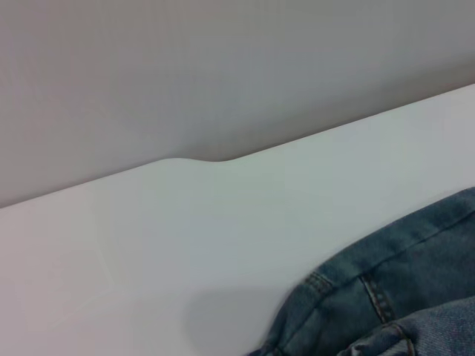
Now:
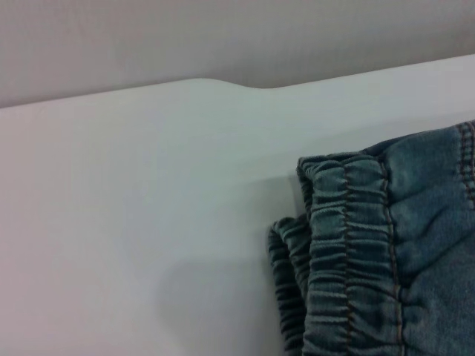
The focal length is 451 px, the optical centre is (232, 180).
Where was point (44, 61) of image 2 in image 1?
[31, 171]
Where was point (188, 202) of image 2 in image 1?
[166, 279]
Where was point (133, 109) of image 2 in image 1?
[113, 199]
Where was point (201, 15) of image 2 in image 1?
[161, 118]
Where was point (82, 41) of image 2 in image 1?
[63, 151]
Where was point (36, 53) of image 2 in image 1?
[24, 167]
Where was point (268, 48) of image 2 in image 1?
[223, 131]
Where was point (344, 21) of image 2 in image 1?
[285, 102]
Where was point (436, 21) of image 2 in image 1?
[365, 89]
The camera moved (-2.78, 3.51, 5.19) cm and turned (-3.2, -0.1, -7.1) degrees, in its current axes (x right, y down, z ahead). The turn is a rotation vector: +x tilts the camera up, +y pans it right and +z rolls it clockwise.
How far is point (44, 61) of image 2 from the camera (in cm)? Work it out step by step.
Match in image 1: (31, 171)
Lens distortion: small
With the camera's turn undone = (31, 171) rotated by (3.2, 0.1, 7.1) degrees = (35, 121)
Parallax in y = 121 − 61 = 60 px
Pixels from centre = 121 − 180 = -59 px
Depth = (focal length × move down − pixels from centre × move ahead) ÷ parallax = (451 × 3.51 − (-59) × 5.19) ÷ 60 = (1583.01 − (-306.21)) ÷ 60 = 1889.22 ÷ 60 = 31.5 cm
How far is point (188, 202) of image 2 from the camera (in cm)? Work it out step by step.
Match in image 1: (166, 279)
Lens distortion: small
With the camera's turn undone = (166, 279) rotated by (3.2, 0.1, 7.1) degrees = (157, 244)
Parallax in y = 244 − 202 = 42 px
Pixels from centre = 244 − 180 = 64 px
Depth = (focal length × move down − pixels from centre × move ahead) ÷ parallax = (451 × 3.51 − 64 × 5.19) ÷ 42 = (1583.01 − 332.16) ÷ 42 = 1250.85 ÷ 42 = 29.8 cm
